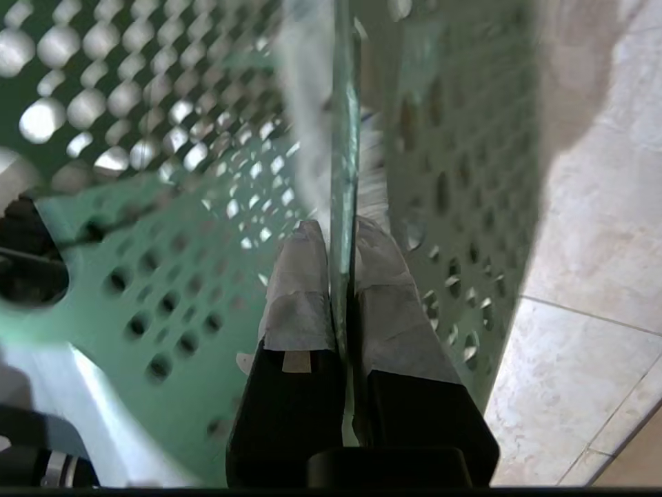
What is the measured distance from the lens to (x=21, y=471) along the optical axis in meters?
0.37

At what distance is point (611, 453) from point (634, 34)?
556 millimetres

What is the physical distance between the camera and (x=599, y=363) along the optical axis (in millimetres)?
593

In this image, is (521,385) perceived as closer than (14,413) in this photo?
No

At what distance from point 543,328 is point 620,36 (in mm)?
333

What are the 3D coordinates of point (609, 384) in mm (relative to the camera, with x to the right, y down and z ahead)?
(367, 179, 606)

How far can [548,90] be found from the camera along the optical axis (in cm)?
45.6

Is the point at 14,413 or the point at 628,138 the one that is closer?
the point at 14,413

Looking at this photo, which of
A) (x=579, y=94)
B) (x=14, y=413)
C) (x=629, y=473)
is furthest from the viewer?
(x=629, y=473)

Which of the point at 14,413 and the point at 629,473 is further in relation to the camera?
the point at 629,473

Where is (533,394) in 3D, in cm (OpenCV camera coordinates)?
(27.3, 19.8, 61.7)

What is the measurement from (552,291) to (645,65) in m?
0.25

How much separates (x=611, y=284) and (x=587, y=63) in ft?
0.85

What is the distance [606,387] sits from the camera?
61.0cm

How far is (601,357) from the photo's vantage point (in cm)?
58.9

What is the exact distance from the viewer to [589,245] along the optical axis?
0.53 meters

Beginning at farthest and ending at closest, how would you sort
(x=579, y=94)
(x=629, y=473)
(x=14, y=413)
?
(x=629, y=473)
(x=579, y=94)
(x=14, y=413)

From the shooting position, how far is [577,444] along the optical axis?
0.65 meters

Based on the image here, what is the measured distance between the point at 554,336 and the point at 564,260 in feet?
0.35

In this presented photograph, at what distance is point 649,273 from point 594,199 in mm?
122

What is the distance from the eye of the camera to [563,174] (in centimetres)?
49.1

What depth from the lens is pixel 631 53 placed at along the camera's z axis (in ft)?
1.45

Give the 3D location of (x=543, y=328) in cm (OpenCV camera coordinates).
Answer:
(26.5, 10.0, 57.4)
